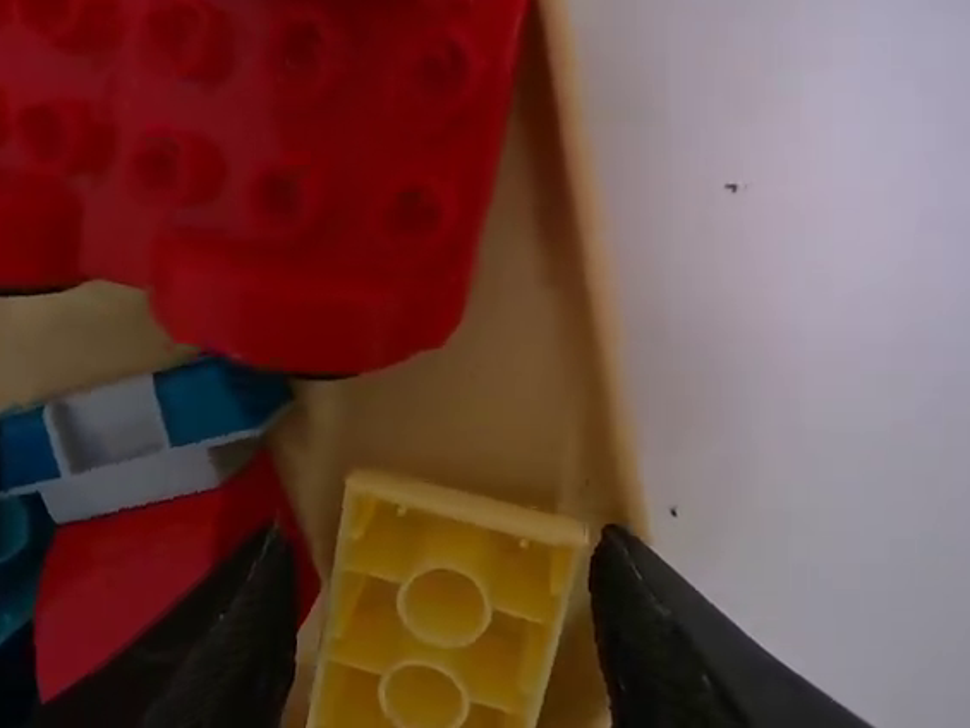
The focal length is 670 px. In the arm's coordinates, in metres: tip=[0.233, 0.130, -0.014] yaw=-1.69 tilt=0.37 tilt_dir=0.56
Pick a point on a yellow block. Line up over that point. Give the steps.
Yellow block: at (447, 612)
Where the gripper would land: (440, 561)
Error right in the picture: about 0.001 m
Error up in the picture: about -0.007 m
Picture right, in the arm's axes = (cos(yaw), sin(yaw)) = (cos(-1.69), sin(-1.69)) = (-0.119, -0.993)
Picture up, in the arm's axes = (-sin(yaw), cos(yaw)) = (0.993, -0.119)
Move = error right * picture right + error up * picture up = 0.001 * (-0.119, -0.993) + (-0.007) * (0.993, -0.119) = (-0.007, 0.000) m
Goal = tip + move = (0.233, 0.130) + (-0.007, 0.000) = (0.226, 0.130) m
Length of the move = sqrt((-0.007)^2 + 0.000^2) = 0.007 m
Lined up to begin with (within 0.02 m)? 0.007 < 0.02, so yes
